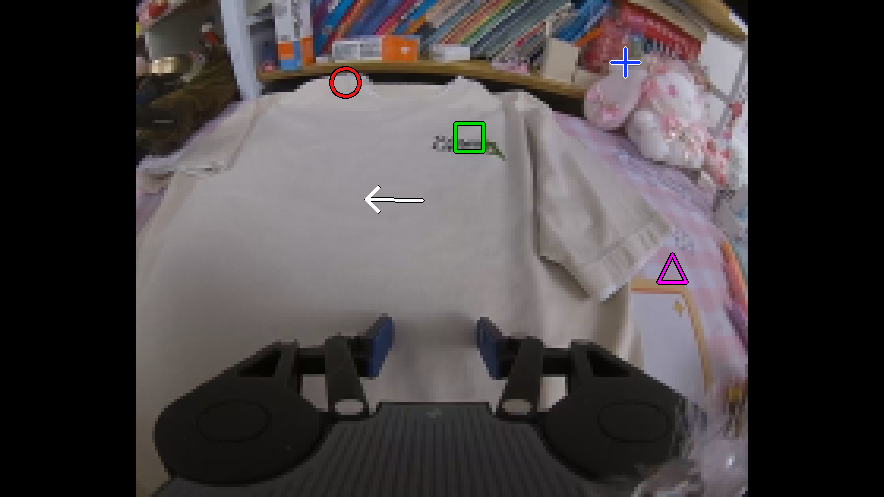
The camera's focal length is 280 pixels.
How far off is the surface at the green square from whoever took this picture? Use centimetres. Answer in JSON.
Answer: {"result_cm": 29.6}
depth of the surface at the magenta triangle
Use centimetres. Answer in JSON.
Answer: {"result_cm": 20.3}
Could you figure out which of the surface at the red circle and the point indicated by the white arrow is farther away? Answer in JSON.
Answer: {"result": "surface at the red circle"}
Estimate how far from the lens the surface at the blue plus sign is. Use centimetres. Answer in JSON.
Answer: {"result_cm": 30.1}
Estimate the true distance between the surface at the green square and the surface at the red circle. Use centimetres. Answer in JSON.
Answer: {"result_cm": 22.7}
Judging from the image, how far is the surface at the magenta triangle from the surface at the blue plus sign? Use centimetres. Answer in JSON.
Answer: {"result_cm": 34.7}
